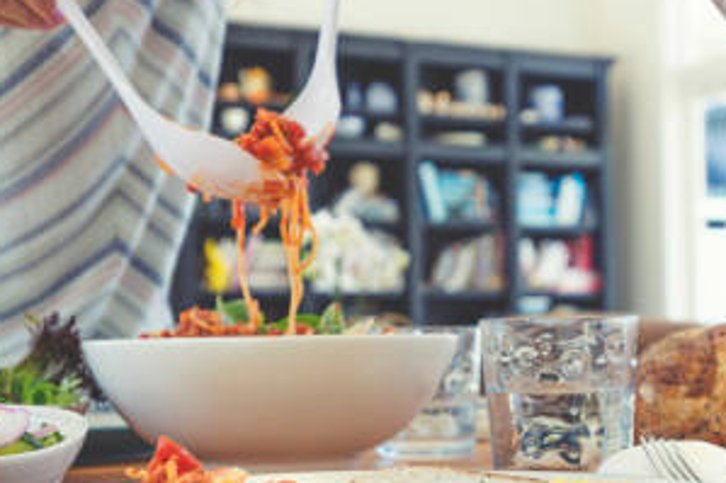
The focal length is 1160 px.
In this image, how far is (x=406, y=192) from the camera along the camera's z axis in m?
5.75

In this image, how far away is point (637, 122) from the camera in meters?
6.22

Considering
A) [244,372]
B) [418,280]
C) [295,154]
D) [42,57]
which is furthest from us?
[418,280]

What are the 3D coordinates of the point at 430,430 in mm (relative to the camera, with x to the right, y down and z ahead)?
(71, 197, 1191)

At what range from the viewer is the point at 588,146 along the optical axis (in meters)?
6.21

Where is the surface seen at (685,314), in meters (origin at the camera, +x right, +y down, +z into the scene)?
(1.67, 0.38, 5.89)

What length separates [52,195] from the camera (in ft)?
4.86

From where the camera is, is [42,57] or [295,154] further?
[42,57]

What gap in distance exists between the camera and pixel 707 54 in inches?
230

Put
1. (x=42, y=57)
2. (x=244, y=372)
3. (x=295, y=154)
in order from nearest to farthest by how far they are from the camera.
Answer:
(x=244, y=372), (x=295, y=154), (x=42, y=57)

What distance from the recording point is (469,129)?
6060 millimetres

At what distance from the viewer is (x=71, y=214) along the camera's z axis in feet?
4.91

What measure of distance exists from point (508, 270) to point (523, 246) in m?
0.21

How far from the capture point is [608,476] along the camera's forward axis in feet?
2.25

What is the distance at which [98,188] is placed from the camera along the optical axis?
1.51m

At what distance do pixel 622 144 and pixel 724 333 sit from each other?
5.54 meters

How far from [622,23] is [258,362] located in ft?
19.1

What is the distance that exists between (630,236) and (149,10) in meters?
5.07

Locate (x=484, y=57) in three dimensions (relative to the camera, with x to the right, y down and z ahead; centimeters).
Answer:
(62, -94, 594)

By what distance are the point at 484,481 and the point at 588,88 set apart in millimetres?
5824

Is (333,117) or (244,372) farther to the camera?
(333,117)

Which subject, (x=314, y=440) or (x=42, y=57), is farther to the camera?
(x=42, y=57)

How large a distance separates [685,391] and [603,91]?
5.29m
